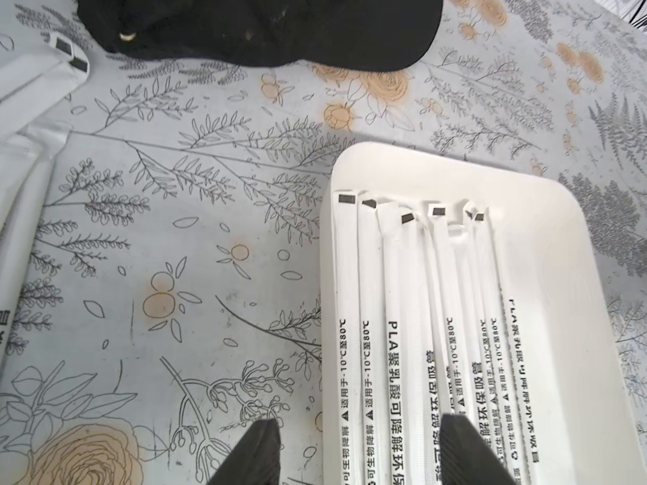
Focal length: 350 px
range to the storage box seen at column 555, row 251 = 0.239 metres
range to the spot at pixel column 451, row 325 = 0.209 metres
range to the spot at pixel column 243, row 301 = 0.179 metres
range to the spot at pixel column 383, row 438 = 0.178 metres
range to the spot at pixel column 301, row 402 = 0.176 metres
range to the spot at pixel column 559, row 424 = 0.221 metres
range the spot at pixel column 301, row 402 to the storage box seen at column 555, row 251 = 0.197 metres
